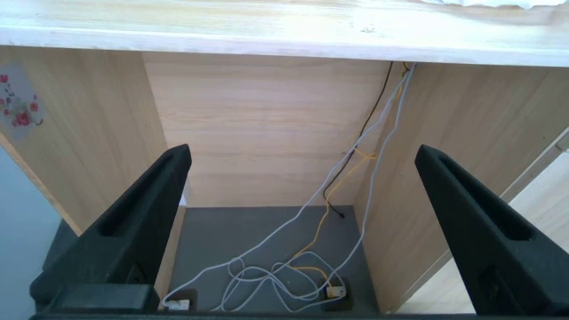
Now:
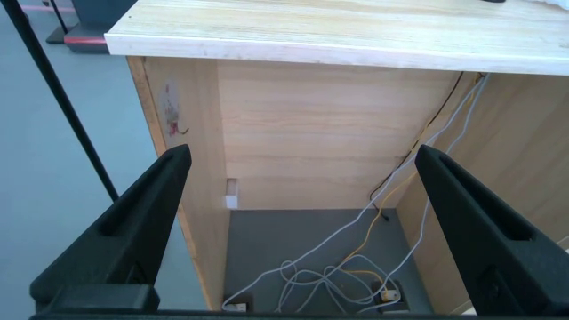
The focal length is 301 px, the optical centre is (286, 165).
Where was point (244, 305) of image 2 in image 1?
[187, 301]
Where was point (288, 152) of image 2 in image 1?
[231, 148]
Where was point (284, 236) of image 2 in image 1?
[236, 233]
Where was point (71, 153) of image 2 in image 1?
hidden
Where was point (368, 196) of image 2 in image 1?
[321, 193]
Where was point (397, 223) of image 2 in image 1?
[353, 220]
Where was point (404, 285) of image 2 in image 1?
[351, 282]
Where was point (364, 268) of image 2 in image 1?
[311, 264]
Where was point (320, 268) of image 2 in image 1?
[268, 265]
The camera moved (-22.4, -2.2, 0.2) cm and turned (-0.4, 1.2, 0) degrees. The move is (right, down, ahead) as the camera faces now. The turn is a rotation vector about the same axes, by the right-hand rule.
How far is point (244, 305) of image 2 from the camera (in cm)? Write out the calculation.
Match in image 1: (187, 301)
Lens distortion: small
Without the rotation = (187, 301) rotated by (0.4, -1.2, 0) degrees = (180, 299)
Parallax in x = 180 - 244 = -64 px
Pixels from centre = 180 - 286 = -106 px
Depth = (focal length * move right - pixels from centre * move ahead) / parallax = (301 * (-22.4) - (-106) * 0.2) / (-64) = (-6742.4 - (-21.2)) / (-64) = -6721.2 / (-64) = 105.0 cm
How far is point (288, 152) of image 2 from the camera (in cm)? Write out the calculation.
Match in image 1: (231, 148)
Lens distortion: small
Without the rotation = (231, 148) rotated by (0.4, -1.2, 0) degrees = (224, 146)
Parallax in x = 224 - 288 = -64 px
Pixels from centre = 224 - 286 = -62 px
Depth = (focal length * move right - pixels from centre * move ahead) / parallax = (301 * (-22.4) - (-62) * 0.2) / (-64) = (-6742.4 - (-12.4)) / (-64) = -6730 / (-64) = 105.2 cm
